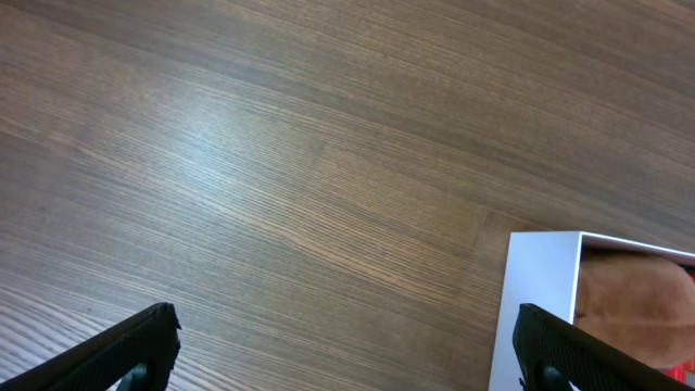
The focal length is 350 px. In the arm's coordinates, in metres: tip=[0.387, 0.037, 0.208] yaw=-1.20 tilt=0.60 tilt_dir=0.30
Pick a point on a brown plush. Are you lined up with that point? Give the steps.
Brown plush: pixel (635, 294)
Going straight down, the gripper lands at: (333, 267)
Offset right in the image ~ 0.213 m
Offset up in the image ~ -0.013 m
Image right, in the arm's axes = (cos(yaw), sin(yaw)) = (cos(-1.20), sin(-1.20)) = (0.362, -0.932)
Image up, in the arm's axes = (-sin(yaw), cos(yaw)) = (0.932, 0.362)
Move = offset right * image right + offset up * image up = 0.213 * (0.362, -0.932) + (-0.013) * (0.932, 0.362) = (0.065, -0.203) m
Goal = tip + move = (0.387, 0.037) + (0.065, -0.203) = (0.452, -0.166) m
Distance to move = sqrt(0.065**2 + (-0.203)**2) = 0.213 m
Lined up (within 0.02 m)? 0.213 >= 0.02, so no
